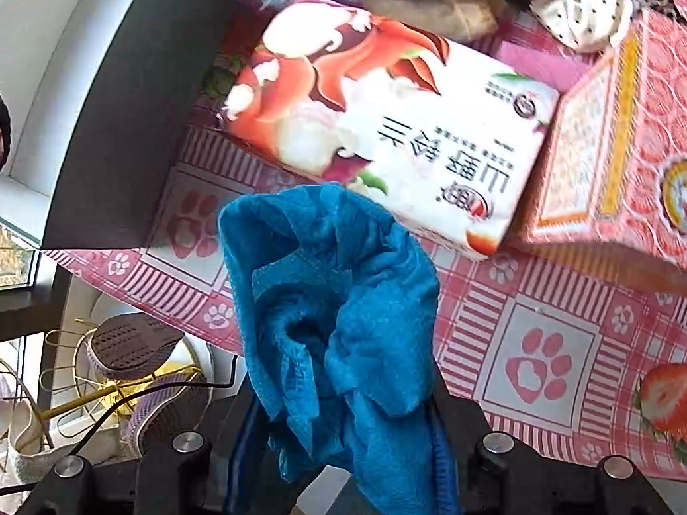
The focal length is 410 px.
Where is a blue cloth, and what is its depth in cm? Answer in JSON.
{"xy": [334, 289], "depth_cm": 9.4}
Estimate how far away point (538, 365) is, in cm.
22.8
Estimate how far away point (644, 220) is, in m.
0.084
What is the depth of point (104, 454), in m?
0.480
